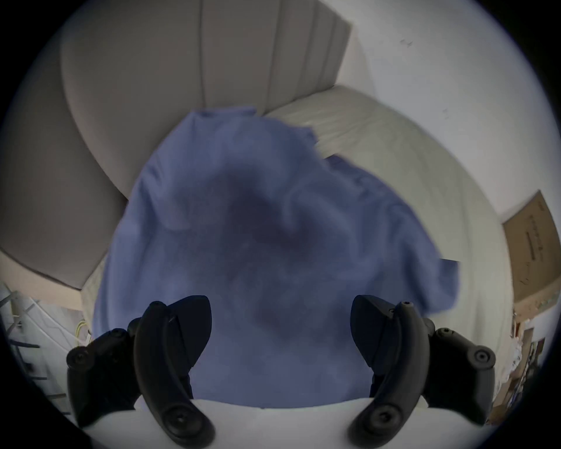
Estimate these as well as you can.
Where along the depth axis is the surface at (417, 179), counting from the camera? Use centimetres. Close to 26.7 cm.
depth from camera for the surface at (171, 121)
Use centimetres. It's roughly 14.3 cm from the lens.
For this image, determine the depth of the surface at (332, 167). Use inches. I'd estimate 9.1 in.
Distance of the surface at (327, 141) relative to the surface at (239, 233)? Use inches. My estimate is 9.1 in.
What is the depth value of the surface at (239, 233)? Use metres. Close to 0.161 m.
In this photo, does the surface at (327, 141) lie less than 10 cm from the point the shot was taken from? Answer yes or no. No.
